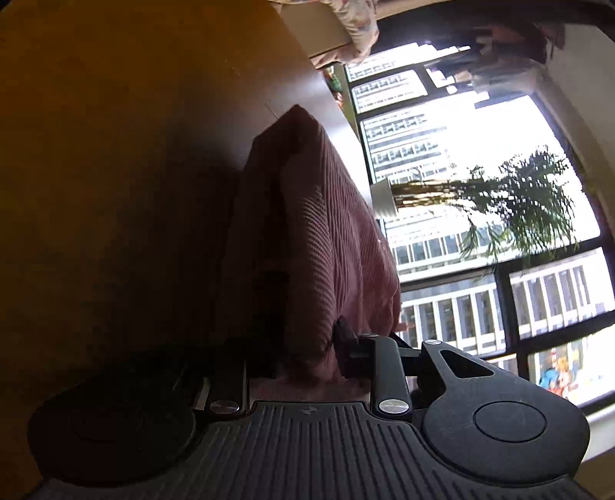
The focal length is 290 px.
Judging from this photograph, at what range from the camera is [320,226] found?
11.3 centimetres

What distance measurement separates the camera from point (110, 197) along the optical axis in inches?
3.23

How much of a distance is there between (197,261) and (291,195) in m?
0.049

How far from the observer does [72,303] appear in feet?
0.208

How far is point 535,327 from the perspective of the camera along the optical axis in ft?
5.256

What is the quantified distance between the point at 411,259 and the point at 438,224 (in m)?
0.363

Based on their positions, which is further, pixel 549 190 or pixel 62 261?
pixel 549 190

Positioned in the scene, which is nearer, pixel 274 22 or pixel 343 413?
pixel 343 413

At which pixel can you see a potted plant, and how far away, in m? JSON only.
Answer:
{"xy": [519, 200], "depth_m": 1.676}

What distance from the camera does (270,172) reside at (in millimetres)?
128

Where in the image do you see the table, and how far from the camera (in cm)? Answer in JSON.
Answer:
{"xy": [115, 154], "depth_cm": 8.5}

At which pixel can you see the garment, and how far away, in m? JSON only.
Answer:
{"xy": [308, 231], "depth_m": 0.109}

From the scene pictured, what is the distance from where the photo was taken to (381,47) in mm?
1139

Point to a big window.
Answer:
(481, 135)

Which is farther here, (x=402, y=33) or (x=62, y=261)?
(x=402, y=33)

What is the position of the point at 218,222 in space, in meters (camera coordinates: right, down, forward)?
(-0.043, -0.016, 0.135)

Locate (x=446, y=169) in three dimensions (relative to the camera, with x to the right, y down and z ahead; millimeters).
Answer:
(1252, -767, 2295)

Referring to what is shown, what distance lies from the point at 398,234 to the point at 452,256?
493 millimetres

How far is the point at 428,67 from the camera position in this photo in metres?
2.603

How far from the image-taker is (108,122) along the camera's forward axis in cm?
8.1

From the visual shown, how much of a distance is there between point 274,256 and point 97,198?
72mm
